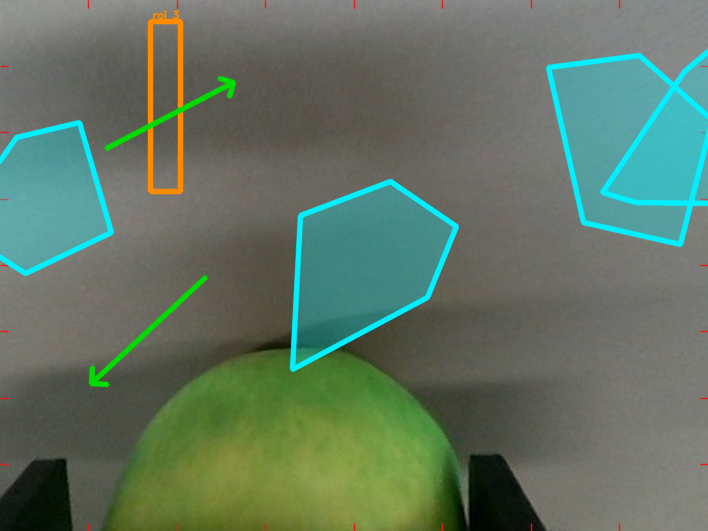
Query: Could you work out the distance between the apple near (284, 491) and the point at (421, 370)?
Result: Around 5.9 centimetres.
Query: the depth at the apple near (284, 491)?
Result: That's 12.6 centimetres.
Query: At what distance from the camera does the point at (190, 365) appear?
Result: It's about 17.4 centimetres away.
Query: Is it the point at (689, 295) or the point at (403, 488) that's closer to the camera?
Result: The point at (403, 488) is closest.
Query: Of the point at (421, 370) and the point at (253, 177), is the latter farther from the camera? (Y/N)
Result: N
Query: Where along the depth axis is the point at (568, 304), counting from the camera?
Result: Around 16.6 centimetres.
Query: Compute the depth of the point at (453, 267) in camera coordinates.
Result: Approximately 16.2 centimetres.
